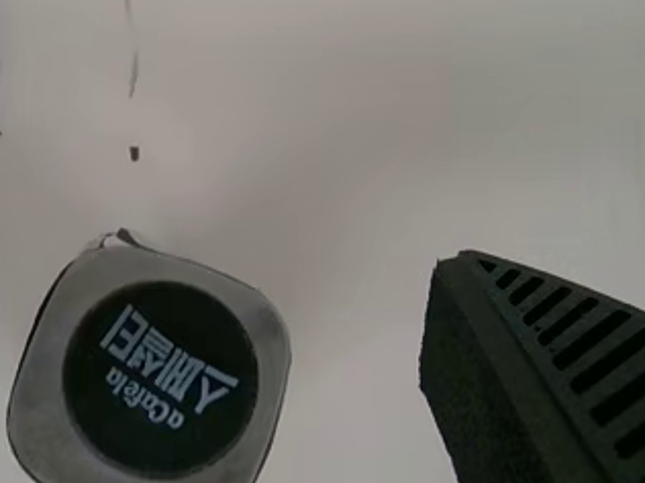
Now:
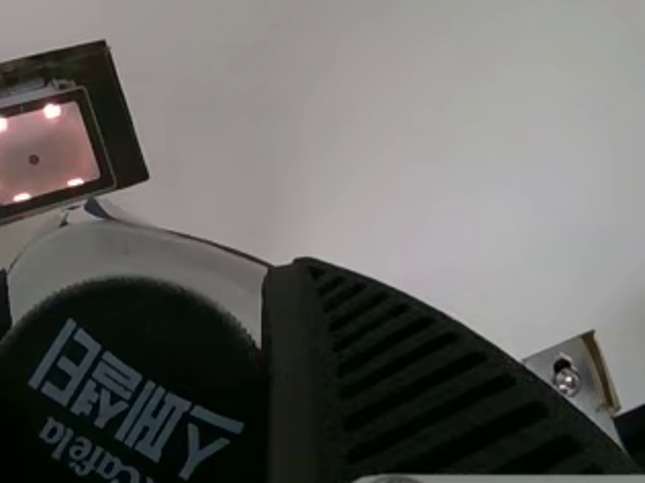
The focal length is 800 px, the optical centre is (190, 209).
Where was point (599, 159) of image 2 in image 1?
out of view
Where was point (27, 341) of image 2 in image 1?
on the gripper
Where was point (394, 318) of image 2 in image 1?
on the gripper
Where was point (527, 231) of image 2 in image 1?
out of view
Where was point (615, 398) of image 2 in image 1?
out of view
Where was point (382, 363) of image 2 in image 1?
on the gripper
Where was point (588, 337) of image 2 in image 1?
out of view
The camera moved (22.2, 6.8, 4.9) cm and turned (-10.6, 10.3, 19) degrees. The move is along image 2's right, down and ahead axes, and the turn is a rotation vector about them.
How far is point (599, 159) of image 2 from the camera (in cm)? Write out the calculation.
Match in image 1: out of view, so can't triangulate
Estimated depth ≈ 36.1 cm
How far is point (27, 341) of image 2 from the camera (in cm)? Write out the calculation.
Match in image 1: it moves with the camera, so can't triangulate
Estimated depth ≈ 10.5 cm
